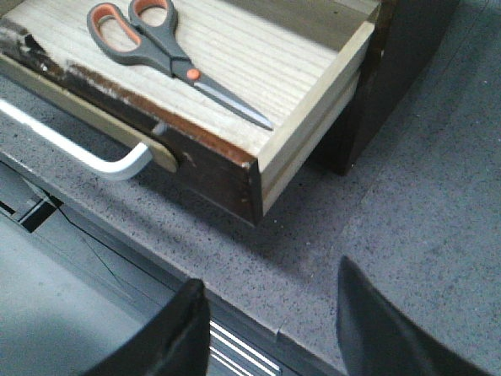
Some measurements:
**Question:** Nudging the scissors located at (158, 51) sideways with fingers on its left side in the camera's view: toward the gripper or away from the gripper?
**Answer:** Toward the gripper

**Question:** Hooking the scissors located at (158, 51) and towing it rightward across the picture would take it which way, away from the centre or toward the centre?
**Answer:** Toward the centre

